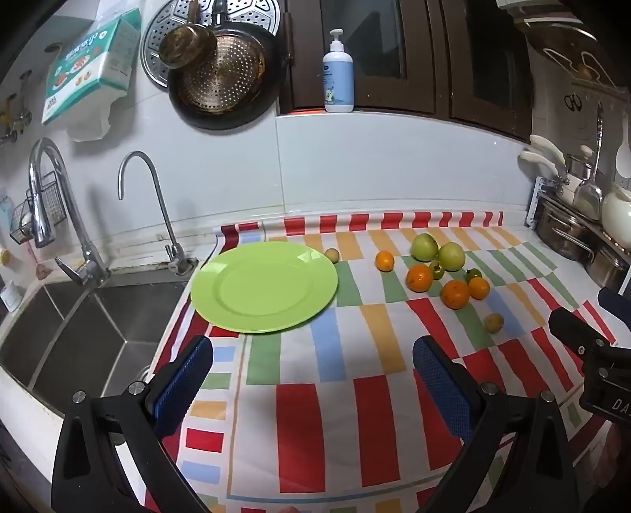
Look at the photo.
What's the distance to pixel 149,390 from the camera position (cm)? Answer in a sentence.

The range from the camera to pixel 149,390 is 6.2 centimeters.

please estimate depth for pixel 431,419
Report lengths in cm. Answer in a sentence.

Looking through the camera, pixel 431,419 is about 18.4 centimeters away.

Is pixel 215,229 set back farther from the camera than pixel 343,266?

Yes

